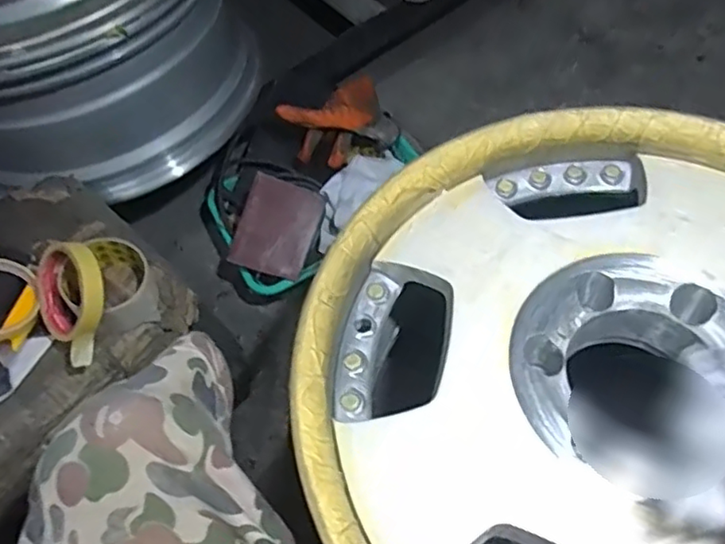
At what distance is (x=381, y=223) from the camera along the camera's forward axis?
52.9 centimetres

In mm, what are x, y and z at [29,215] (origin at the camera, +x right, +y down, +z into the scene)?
(-391, -66, 740)

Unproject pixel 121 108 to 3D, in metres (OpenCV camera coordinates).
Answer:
(-0.313, -0.212, 0.817)

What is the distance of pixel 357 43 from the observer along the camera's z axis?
1.051 metres

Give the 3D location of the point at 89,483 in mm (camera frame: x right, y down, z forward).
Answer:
(-156, 121, 359)

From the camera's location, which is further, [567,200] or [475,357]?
[567,200]

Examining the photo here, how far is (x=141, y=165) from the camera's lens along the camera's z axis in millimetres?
833

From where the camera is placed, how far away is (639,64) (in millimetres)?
1171

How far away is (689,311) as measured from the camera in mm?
473

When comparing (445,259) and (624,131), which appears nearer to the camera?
(445,259)

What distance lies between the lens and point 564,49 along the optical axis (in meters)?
1.214

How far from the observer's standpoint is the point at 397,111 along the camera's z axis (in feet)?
3.791

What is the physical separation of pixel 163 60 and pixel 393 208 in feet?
1.403

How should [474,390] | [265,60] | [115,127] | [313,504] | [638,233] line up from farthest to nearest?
[265,60] → [115,127] → [638,233] → [474,390] → [313,504]

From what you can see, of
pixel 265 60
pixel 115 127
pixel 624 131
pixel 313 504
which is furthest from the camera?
pixel 265 60

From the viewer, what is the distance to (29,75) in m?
0.680

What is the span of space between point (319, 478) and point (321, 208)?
49.3 cm

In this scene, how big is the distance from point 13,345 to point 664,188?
0.614 meters

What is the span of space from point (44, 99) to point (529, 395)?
0.637 m

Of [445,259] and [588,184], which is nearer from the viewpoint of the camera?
[445,259]

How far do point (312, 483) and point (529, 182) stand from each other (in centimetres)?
34.2

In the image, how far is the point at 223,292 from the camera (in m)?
0.957

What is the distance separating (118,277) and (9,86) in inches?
9.75
